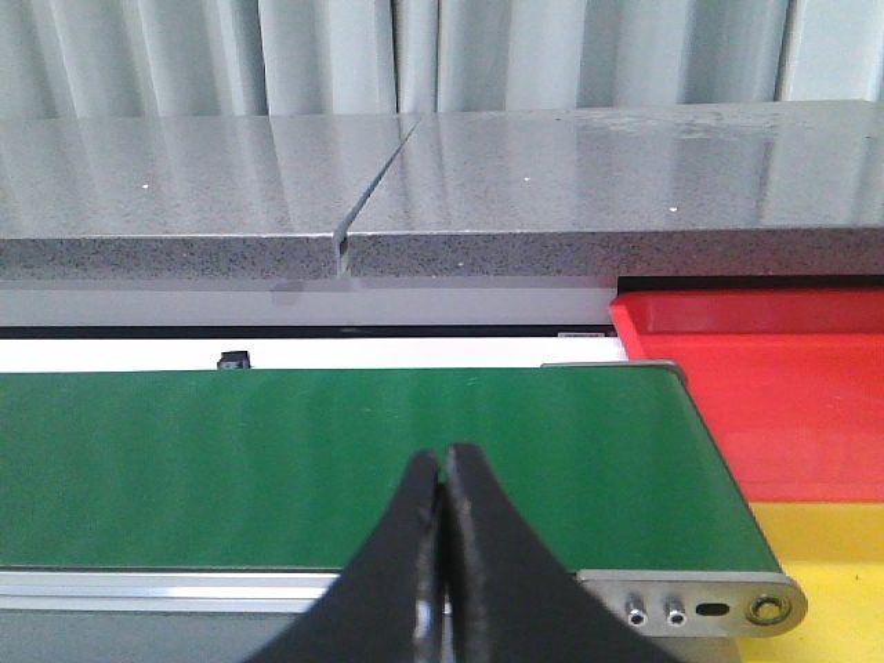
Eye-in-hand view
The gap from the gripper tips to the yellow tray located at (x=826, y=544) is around 29.5 cm.
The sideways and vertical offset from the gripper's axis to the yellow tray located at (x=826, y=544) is 18.4 cm right and 15.0 cm down.
